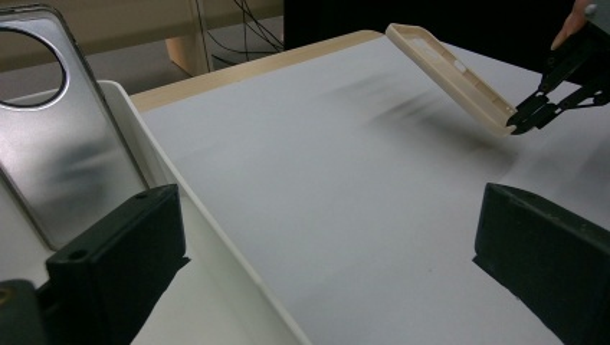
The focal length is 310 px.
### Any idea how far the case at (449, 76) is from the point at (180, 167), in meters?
Straight line: 0.298m.

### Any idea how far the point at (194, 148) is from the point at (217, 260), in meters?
Straight line: 0.189m.

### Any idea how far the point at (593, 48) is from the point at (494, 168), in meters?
Straight line: 0.127m.

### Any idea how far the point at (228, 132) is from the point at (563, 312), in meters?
Straight line: 0.335m.

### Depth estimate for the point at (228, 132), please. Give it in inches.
14.2in or so.

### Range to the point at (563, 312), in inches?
Maybe 2.7in.

